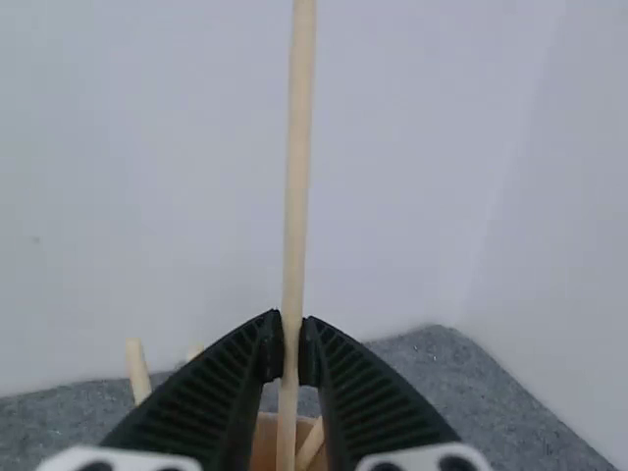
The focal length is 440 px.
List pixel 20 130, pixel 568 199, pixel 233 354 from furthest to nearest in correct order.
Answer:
pixel 568 199 > pixel 20 130 > pixel 233 354

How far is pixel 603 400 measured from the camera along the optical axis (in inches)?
15.77

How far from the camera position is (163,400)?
0.287ft

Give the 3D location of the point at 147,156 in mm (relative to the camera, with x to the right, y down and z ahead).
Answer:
(-121, -56, 337)

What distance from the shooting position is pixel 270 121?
0.359 metres

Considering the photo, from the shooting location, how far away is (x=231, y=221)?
38.3 centimetres

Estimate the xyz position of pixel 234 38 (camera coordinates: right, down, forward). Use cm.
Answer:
(-5.4, -13.9, 32.4)

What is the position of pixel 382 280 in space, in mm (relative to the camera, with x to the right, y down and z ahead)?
(78, 52, 474)

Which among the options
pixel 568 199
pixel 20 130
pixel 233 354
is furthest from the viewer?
pixel 568 199

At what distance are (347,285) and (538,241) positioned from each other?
196 mm

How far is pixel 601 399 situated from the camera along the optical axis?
402mm

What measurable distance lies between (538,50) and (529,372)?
321mm

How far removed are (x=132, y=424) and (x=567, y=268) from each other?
1.446ft

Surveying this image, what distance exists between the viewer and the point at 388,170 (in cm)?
41.8

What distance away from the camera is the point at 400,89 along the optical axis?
38.8 centimetres

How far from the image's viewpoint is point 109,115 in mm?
317

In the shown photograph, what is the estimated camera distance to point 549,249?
440mm

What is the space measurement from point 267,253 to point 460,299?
260mm

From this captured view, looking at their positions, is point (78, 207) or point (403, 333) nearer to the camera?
point (78, 207)

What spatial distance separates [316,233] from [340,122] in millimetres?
104

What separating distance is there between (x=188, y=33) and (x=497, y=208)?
356 millimetres

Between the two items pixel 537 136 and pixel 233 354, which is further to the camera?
pixel 537 136

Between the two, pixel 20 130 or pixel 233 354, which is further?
pixel 20 130
